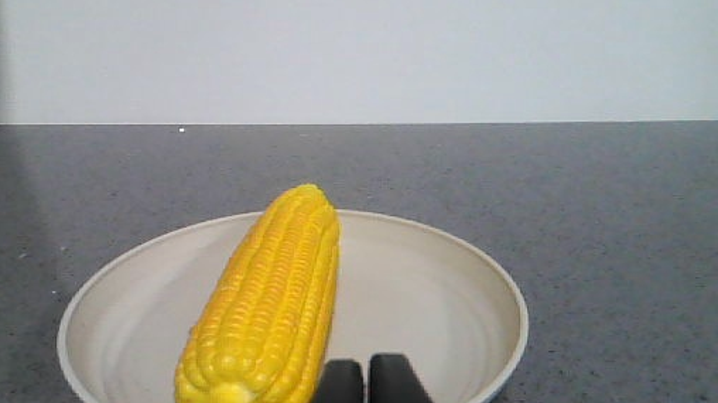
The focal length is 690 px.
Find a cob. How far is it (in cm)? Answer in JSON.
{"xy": [255, 349], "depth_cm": 23.5}
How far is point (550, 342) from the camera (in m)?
0.306
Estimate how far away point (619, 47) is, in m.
0.627
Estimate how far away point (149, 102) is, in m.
0.636
